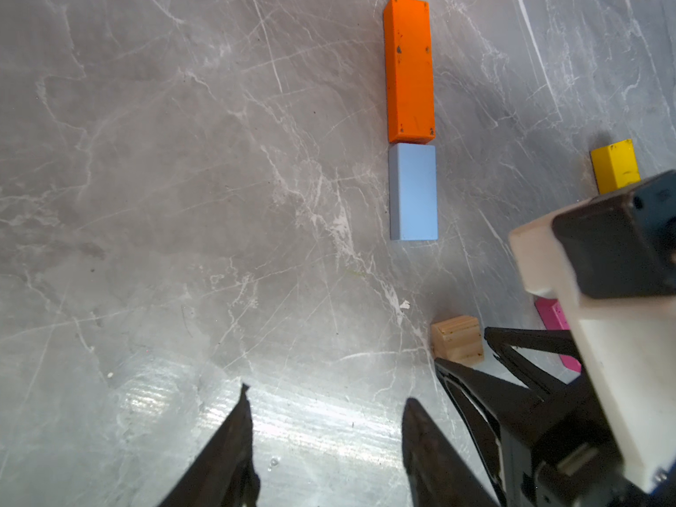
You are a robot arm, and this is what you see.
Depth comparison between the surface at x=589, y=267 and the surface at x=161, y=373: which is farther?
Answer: surface at x=161, y=373
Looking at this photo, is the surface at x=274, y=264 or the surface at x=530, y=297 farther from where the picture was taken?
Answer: surface at x=530, y=297
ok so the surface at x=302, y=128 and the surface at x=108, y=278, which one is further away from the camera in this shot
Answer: surface at x=302, y=128
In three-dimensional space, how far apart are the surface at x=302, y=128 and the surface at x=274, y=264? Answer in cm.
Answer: 8.4
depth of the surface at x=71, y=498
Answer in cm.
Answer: 15.2
